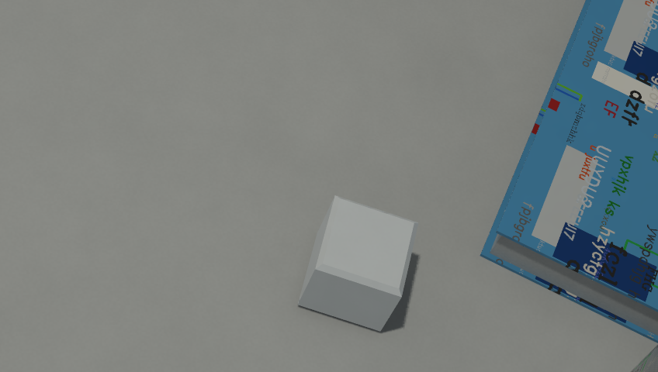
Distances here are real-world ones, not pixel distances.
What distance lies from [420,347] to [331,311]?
25 mm

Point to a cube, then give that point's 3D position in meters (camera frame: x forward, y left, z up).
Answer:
(358, 263), at (0.358, -0.007, -0.019)

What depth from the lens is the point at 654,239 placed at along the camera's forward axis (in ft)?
1.291

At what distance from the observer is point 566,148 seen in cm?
40.2

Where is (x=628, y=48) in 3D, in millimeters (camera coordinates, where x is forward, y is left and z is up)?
(427, -87, 40)

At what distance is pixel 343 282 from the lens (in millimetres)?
358

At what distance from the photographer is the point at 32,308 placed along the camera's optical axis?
1.168 feet

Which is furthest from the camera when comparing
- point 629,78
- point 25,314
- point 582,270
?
point 629,78

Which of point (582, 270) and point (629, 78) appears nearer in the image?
point (582, 270)

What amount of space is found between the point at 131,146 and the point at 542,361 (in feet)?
0.397

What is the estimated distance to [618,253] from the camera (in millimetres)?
388

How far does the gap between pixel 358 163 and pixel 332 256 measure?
50 mm

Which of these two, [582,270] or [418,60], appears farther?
[418,60]

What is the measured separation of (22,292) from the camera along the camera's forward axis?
14.08 inches

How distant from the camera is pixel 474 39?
433mm

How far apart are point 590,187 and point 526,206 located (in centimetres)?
2.1

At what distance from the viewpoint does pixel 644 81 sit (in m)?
0.422

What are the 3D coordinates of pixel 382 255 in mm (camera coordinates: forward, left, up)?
(361, -13, -17)
